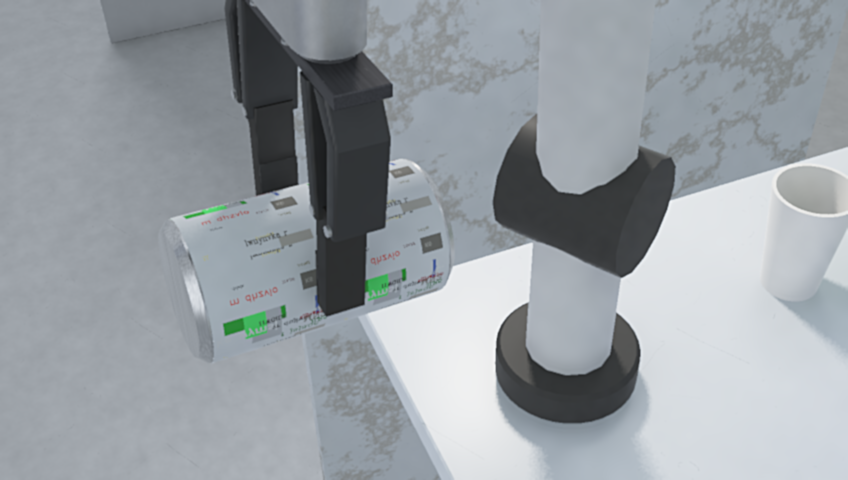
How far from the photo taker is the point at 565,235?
0.710m

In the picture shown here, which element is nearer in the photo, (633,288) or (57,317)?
(633,288)

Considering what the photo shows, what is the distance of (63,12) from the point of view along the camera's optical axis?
311.9 centimetres

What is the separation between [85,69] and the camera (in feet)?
9.406

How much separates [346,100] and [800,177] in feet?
2.190

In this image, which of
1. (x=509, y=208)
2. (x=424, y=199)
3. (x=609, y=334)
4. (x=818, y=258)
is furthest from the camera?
(x=818, y=258)

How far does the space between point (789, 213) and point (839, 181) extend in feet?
0.227

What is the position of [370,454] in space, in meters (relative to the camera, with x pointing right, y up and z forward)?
(-0.078, -0.312, 1.467)

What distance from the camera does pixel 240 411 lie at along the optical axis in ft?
6.335

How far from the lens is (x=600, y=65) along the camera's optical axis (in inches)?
24.43

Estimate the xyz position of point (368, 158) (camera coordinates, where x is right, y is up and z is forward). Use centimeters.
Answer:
(-2.0, 2.9, 36.5)

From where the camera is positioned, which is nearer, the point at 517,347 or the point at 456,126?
the point at 517,347

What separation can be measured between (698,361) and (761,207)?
0.232 meters

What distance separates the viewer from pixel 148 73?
284.4 centimetres

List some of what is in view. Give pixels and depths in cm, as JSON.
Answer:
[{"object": "can", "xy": [270, 264], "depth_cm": 42.4}]

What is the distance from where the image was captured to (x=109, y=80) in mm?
2821

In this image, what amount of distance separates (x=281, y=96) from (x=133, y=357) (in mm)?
1702

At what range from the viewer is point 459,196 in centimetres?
121.7
